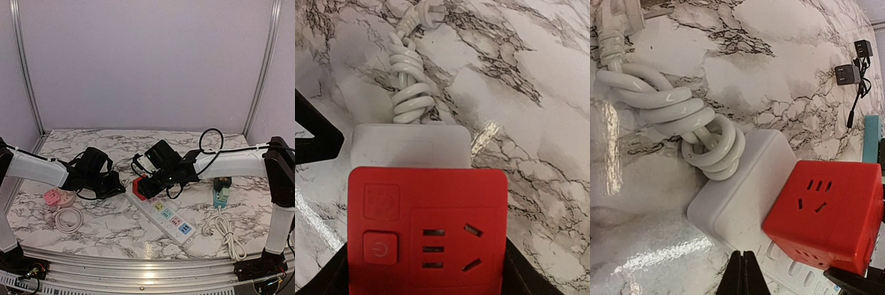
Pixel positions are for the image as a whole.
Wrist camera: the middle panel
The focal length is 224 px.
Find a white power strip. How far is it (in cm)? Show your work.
Location: (410, 146)
Opposite edges: (352, 146), (470, 144)
Size in pixels = √((470 - 352)² + (146 - 144)²) = 118 px
Real size ≈ 7.6 cm
Distance from the camera = focal length · real size / size in pixels = 224 · 7.6 / 118 = 14.4 cm
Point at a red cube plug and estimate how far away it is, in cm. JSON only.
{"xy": [426, 234], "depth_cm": 7.3}
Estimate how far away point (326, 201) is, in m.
0.165
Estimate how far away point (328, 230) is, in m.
0.160
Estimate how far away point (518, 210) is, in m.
0.157
